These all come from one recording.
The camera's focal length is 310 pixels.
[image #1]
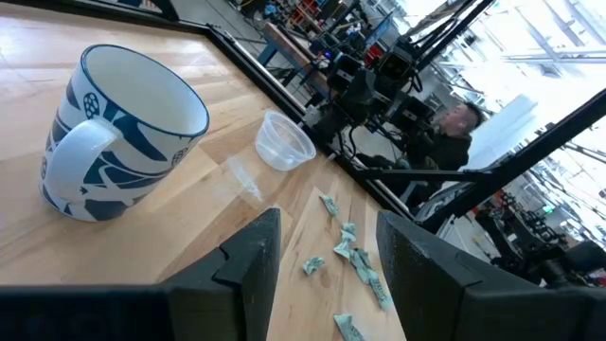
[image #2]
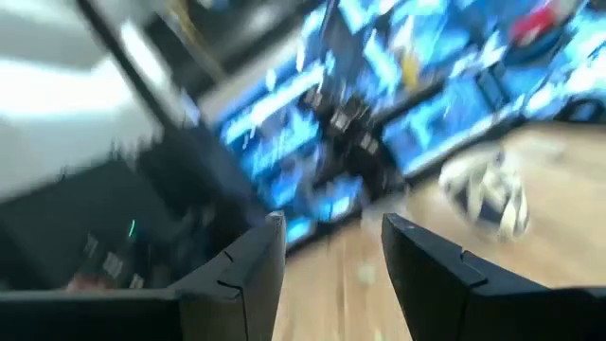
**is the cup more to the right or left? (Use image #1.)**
left

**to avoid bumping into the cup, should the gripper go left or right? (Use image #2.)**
left

